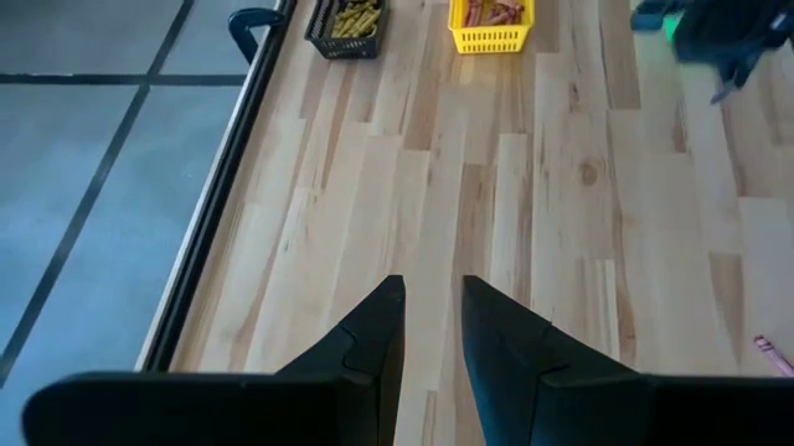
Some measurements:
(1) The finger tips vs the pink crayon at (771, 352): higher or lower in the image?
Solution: higher
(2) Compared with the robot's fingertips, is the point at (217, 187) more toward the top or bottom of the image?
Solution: top
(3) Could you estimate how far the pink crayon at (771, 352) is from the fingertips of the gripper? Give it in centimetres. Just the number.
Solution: 44.8
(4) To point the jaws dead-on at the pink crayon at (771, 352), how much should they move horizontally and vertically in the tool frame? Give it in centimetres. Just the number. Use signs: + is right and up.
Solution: 34.3, -18.7
